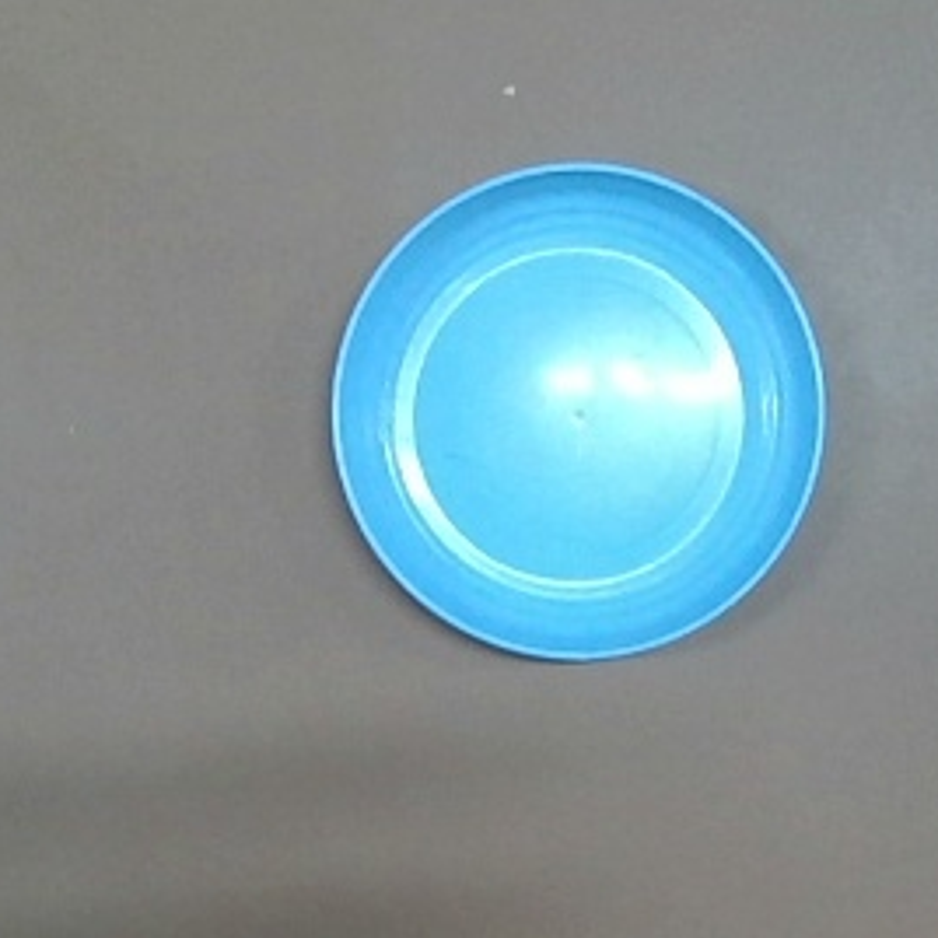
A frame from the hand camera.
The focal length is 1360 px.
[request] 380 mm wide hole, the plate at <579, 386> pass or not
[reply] yep
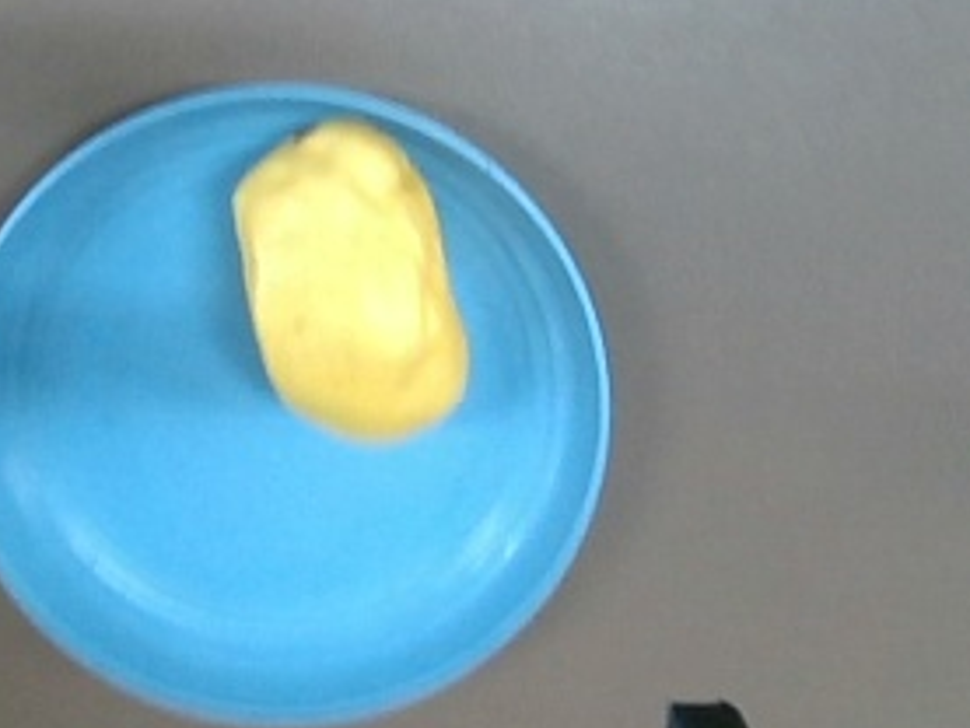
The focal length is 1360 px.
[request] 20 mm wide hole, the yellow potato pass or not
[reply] nope
